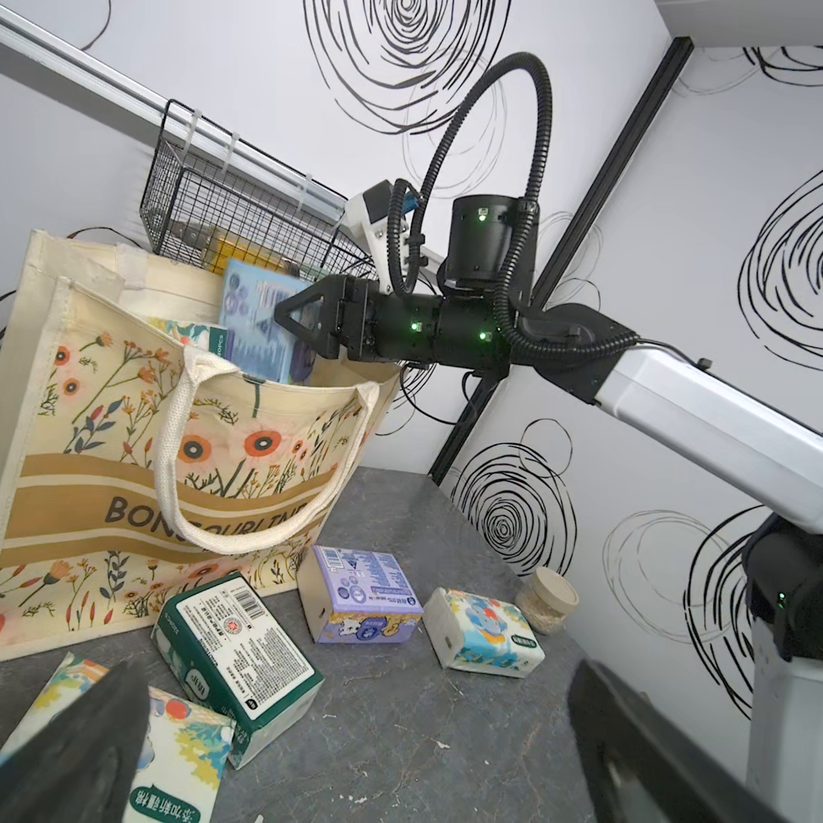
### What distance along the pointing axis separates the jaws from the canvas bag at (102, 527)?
0.248 meters

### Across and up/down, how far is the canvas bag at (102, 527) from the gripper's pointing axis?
0.219 meters to the left, 0.167 meters down

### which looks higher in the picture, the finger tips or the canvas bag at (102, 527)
the canvas bag at (102, 527)

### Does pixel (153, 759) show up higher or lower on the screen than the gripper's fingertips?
lower

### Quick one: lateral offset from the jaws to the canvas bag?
0.219 meters to the left

